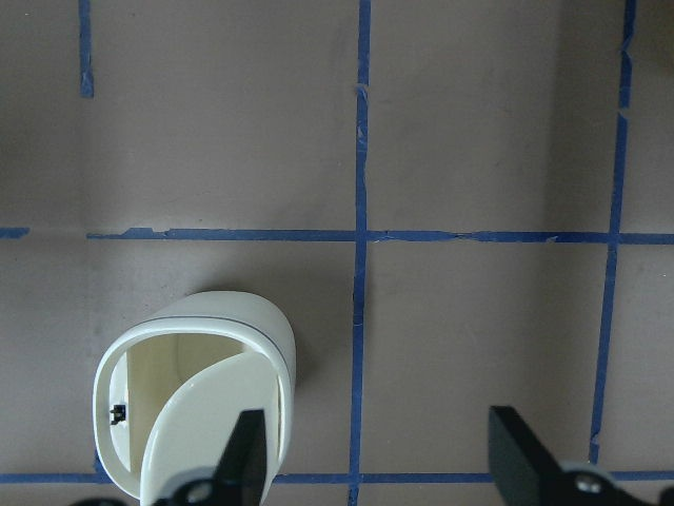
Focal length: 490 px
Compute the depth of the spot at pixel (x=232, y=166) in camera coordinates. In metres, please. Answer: 0.433 m.
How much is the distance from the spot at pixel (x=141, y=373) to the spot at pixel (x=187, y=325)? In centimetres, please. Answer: 7.8 cm.
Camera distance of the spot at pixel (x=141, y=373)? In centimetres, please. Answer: 35.8 cm.
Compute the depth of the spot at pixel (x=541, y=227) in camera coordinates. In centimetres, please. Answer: 44.7 cm.
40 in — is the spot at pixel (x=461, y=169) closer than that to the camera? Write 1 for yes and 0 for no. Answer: 1
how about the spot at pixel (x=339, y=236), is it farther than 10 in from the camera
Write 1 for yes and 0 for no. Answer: 1
